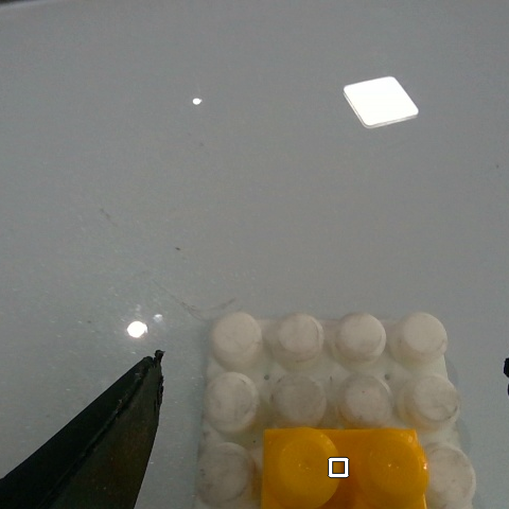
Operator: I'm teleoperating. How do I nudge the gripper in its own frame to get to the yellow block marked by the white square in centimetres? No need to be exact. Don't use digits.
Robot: right one centimetre / down seven centimetres / forward one centimetre
